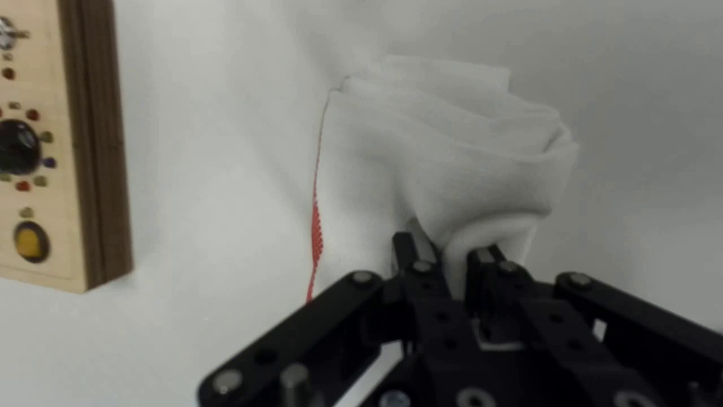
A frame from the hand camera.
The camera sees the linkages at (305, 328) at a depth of 99mm.
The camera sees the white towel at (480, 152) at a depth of 144mm.
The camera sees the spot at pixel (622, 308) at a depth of 110mm.
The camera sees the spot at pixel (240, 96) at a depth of 202mm.
